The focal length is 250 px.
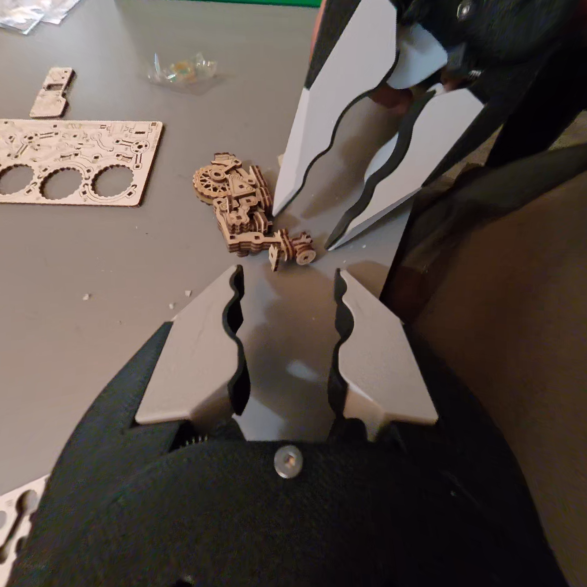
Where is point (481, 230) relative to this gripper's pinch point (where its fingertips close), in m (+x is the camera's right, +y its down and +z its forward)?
(0.118, -0.025, 0.002)

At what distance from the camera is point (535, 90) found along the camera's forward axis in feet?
0.691

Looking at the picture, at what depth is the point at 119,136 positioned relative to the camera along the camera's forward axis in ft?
0.702

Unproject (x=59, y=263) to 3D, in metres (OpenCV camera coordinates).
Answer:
(-0.169, -0.021, 0.177)

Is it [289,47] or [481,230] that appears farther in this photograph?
[289,47]

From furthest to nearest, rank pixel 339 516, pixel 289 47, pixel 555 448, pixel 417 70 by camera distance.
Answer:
1. pixel 289 47
2. pixel 417 70
3. pixel 555 448
4. pixel 339 516

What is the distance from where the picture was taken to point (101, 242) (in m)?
0.183

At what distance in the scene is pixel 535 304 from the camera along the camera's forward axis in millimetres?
117

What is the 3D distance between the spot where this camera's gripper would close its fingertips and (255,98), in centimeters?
18.8

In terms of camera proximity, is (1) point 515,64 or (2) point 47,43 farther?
(2) point 47,43

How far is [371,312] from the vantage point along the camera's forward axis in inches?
3.85

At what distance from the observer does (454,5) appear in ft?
0.317

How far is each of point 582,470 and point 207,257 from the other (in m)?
0.211

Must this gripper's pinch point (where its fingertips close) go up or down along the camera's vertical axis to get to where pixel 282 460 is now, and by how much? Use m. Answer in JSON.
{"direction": "down", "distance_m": 0.049}

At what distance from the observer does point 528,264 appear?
0.415 ft

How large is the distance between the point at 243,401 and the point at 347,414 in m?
0.033

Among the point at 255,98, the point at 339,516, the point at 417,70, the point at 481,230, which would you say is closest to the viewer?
the point at 339,516

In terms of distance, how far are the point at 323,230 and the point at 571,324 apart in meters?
0.138

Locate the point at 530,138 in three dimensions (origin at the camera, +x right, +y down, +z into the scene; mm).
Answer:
(234, -152, 243)

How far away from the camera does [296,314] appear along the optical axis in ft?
0.534

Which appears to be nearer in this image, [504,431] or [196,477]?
[196,477]

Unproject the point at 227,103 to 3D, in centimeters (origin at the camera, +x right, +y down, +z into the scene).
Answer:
(-6.1, -17.7, 22.9)

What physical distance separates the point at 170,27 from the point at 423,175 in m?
0.334

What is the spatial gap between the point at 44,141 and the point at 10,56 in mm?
147

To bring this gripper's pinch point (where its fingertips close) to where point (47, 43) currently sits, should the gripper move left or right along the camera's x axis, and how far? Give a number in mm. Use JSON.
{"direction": "left", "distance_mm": 262}

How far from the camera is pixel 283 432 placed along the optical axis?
0.460 feet

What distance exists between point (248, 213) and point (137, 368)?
0.360ft
